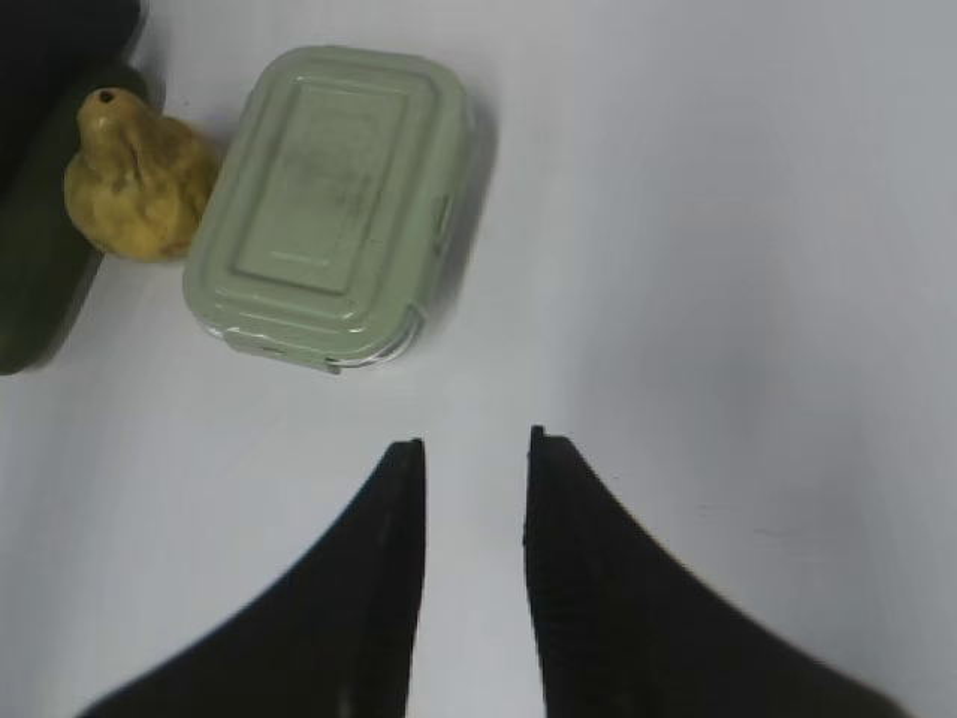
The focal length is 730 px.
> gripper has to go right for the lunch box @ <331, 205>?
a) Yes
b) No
b)
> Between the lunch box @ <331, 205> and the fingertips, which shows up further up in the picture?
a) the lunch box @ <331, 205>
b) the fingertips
a)
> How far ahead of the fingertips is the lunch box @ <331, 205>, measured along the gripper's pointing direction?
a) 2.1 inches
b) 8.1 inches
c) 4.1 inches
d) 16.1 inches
b)
